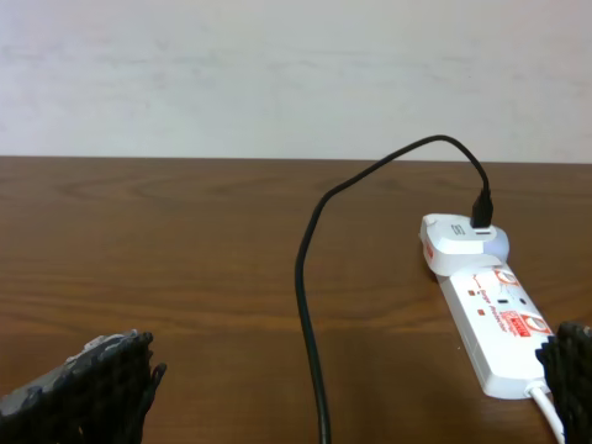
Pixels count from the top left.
Input: To set a cup down as far from the socket at column 490, row 313 as possible, which side of the image should it go on, right or left?
Output: left
Input: Nudging the socket at column 490, row 313 sideways with fingers on its left side in the camera's view: away from the gripper or toward the gripper?
Output: away from the gripper
Input: Would a line sliding down from the top of the photo reach the socket at column 490, row 313 before the white adapter at column 456, row 237?
Output: no
